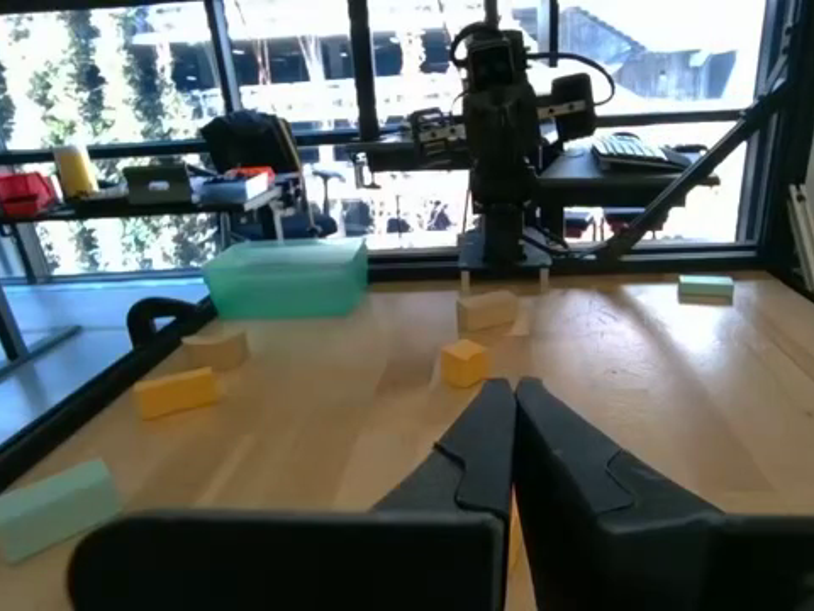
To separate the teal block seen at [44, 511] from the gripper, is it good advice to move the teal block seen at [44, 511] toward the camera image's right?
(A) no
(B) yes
(A)
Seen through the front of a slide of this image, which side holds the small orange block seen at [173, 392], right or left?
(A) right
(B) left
(B)
